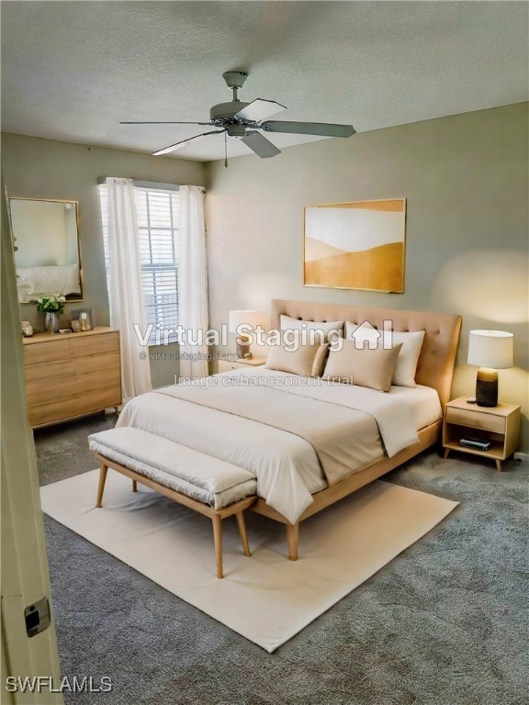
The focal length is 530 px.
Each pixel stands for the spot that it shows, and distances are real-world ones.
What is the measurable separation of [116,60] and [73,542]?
2.81 metres

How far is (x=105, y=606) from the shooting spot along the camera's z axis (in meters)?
2.59

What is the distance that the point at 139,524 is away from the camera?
3.38 m

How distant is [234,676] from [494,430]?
282 cm

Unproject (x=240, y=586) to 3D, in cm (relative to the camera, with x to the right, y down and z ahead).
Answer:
(-13, 121, 274)

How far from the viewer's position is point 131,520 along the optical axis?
343 centimetres

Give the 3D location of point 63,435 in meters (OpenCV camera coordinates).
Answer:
(-1.93, 0.80, 5.09)

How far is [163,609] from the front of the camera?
2.56 meters

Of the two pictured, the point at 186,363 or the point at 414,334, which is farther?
the point at 186,363

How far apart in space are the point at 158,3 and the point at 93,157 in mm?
3465

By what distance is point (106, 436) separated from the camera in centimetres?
362

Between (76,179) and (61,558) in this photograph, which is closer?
(61,558)

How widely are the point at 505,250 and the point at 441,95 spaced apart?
51.0 inches

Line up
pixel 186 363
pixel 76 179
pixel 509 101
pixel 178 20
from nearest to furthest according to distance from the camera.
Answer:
pixel 178 20 → pixel 509 101 → pixel 76 179 → pixel 186 363

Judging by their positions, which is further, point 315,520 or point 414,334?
point 414,334

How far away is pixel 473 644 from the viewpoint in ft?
7.55

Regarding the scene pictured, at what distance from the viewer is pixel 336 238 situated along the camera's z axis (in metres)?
5.30

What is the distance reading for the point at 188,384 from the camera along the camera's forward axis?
459 centimetres

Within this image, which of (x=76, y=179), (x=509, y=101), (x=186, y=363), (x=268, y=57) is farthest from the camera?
(x=186, y=363)

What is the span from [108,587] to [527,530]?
8.16ft

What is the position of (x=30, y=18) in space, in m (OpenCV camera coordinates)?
(-1.07, -1.53, 2.43)

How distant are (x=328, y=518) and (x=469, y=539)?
0.86 meters

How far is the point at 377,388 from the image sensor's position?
4.31 metres
